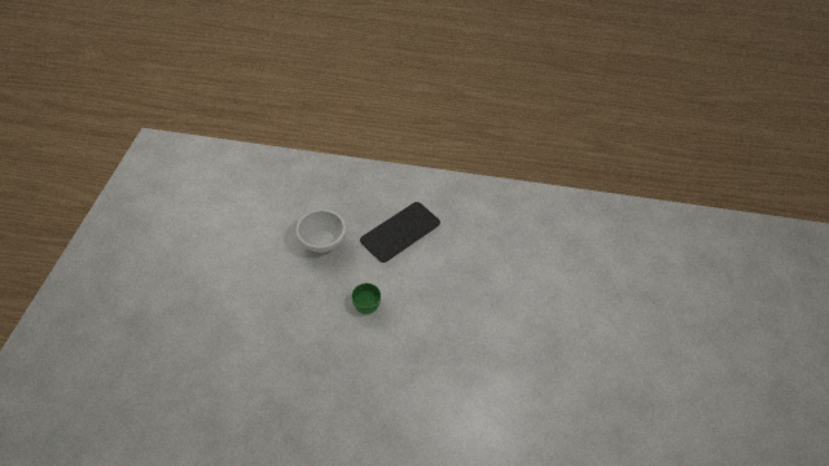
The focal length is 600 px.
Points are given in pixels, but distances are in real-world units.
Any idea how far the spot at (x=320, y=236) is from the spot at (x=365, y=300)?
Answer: 0.161 m
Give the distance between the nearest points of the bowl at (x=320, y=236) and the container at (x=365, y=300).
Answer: 0.087 m
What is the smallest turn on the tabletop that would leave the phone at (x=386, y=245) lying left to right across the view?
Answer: 42°
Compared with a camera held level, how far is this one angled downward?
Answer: 52°
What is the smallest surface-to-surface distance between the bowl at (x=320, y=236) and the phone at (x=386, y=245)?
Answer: 0.032 m
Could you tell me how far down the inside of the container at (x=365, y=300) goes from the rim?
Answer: 0.019 m
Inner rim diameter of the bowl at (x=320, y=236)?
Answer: 0.077 m
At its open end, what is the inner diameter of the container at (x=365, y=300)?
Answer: 0.046 m
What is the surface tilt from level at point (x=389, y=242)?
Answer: 0°
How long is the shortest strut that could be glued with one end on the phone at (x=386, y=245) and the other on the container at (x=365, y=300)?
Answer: 0.064 m
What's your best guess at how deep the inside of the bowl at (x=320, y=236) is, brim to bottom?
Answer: 0.033 m
